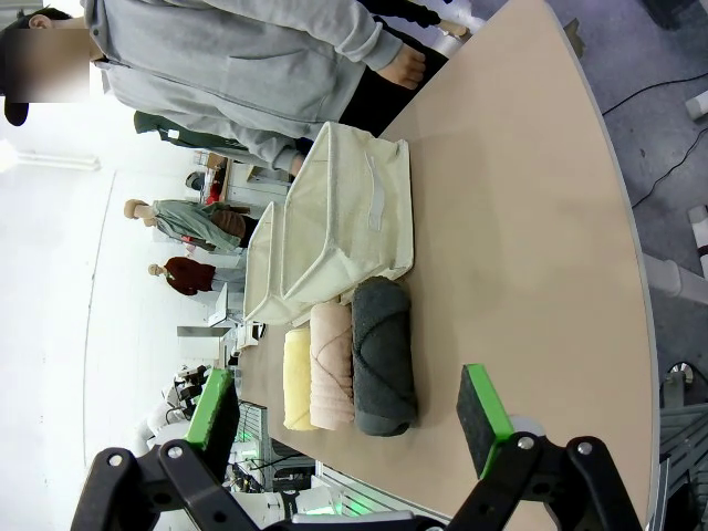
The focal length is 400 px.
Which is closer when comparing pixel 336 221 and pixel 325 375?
pixel 336 221

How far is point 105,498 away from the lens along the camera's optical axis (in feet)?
0.235

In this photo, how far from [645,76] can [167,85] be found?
1384 mm

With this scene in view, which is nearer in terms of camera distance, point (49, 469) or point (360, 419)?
point (360, 419)

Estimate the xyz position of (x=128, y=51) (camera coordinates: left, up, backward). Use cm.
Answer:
(41.9, 41.2, -58.1)

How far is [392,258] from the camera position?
55.1cm

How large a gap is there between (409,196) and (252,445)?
1.901m

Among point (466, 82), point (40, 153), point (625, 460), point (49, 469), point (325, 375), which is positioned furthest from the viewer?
point (40, 153)

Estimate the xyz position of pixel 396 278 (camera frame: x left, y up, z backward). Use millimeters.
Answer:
(-60, -7, -576)

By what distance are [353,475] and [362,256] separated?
38.8cm

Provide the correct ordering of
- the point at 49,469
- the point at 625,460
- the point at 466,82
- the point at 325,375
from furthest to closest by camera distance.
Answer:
the point at 49,469
the point at 325,375
the point at 466,82
the point at 625,460

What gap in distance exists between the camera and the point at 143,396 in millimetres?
4306

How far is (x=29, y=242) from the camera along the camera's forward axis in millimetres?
4037

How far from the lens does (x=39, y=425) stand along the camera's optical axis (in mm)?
3485

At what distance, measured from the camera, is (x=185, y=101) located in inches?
28.85

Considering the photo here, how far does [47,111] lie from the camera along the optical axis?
3.549 metres

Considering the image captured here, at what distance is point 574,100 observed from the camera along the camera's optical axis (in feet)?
1.047

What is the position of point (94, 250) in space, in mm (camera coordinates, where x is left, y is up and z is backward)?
(3423, 302, -4515)

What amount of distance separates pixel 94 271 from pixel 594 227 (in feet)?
17.977

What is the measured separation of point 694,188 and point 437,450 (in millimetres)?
1040

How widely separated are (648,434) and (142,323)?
208.16 inches

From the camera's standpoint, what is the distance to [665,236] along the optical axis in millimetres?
907

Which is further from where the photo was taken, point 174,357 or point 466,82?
point 174,357
